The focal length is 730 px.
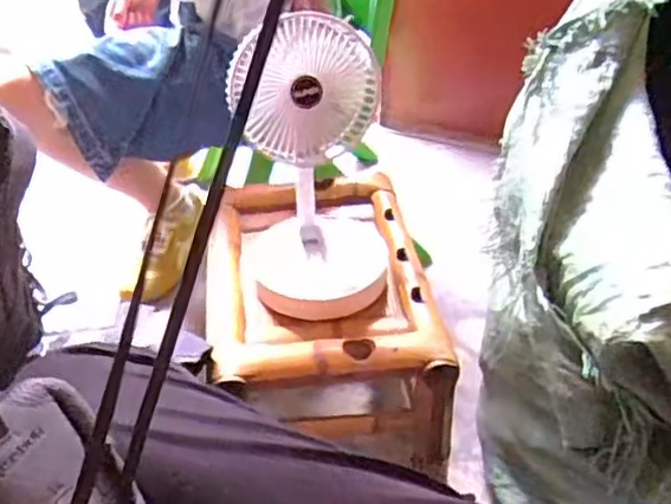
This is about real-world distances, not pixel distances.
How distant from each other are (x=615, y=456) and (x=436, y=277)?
633 millimetres

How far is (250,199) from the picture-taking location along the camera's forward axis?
102.1 centimetres

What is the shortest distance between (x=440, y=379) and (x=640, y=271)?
0.245 metres

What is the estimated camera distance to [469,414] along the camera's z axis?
104.3 centimetres

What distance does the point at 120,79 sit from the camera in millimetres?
990

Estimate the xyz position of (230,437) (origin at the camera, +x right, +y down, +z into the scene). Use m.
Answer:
(-0.062, 0.107, 0.423)

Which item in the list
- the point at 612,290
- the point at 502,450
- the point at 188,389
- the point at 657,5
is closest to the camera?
the point at 188,389

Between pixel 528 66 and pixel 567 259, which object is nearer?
pixel 567 259

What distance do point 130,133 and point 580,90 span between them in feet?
1.950

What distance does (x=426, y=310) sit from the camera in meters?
0.843

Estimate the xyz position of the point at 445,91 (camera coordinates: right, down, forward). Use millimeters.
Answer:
(300, -446, 2028)

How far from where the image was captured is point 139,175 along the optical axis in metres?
1.189

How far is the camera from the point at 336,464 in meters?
0.433

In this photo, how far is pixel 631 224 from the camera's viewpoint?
2.205 feet

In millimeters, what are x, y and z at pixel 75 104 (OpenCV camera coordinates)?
(-359, -203, 967)

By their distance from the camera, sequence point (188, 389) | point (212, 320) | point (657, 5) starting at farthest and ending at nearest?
point (212, 320)
point (657, 5)
point (188, 389)

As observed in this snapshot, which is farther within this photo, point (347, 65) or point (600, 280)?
point (347, 65)

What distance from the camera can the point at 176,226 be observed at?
1.288 m

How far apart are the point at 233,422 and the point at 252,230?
0.577 meters

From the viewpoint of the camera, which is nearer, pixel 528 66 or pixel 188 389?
pixel 188 389

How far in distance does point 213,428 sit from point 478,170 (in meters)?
1.298

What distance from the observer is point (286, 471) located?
41.5 centimetres

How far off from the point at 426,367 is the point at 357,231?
249 millimetres
